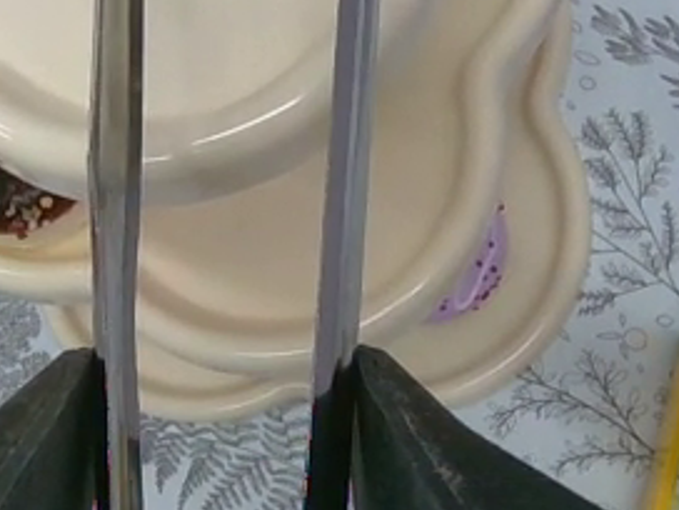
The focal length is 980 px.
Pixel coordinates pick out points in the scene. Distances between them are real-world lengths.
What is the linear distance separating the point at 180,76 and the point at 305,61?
2.5cm

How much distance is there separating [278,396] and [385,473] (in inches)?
12.53

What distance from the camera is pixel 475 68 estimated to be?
299mm

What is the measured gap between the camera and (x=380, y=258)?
29.5 cm

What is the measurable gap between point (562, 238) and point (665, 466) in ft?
0.32

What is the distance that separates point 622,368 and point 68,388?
33.4 centimetres

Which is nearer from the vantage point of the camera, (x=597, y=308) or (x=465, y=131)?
(x=465, y=131)

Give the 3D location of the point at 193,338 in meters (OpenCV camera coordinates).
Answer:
(-0.044, 0.025, 0.292)

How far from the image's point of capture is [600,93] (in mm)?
434

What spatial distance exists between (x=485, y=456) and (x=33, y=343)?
398mm

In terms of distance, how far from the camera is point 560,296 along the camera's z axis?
16.16 inches

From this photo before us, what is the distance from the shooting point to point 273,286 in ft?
0.98

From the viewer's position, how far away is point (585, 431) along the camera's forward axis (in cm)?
41.6

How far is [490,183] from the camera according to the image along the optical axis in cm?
29.2

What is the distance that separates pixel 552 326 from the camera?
1.347 feet

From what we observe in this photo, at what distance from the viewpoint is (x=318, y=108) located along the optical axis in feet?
0.61

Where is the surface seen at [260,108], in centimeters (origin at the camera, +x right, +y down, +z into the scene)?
(-1.5, -2.8, 18.6)

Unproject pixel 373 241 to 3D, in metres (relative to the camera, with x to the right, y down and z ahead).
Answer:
(0.010, -0.004, 0.298)

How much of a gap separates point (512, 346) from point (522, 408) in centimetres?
2.9
